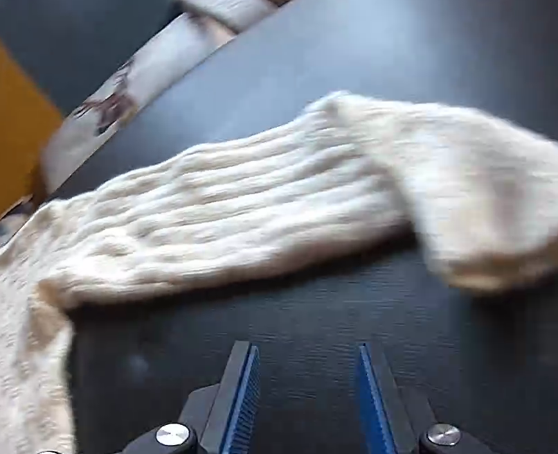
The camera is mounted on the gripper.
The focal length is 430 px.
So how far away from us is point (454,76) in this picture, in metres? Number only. 0.251
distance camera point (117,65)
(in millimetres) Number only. 909
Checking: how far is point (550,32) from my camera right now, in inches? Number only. 9.0
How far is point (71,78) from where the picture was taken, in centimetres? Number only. 88.5
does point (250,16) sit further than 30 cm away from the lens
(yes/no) yes
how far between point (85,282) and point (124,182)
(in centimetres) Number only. 10.4
